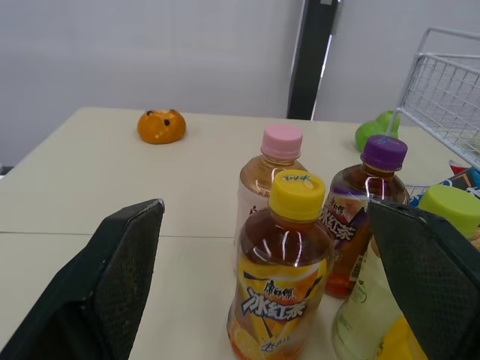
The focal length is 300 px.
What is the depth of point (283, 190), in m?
0.156
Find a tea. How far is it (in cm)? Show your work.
Position in the image: (287, 289)
Edges: (236, 260), (329, 273)
Apparent span = sqrt((329 - 236)^2 + (273 - 260)^2) = 94 px
True span: about 5.4 cm
Depth = focal length * true span / apparent span = 300 * 5.4 / 94 = 17.2 cm
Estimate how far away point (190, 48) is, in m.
0.721
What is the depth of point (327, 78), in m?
0.790
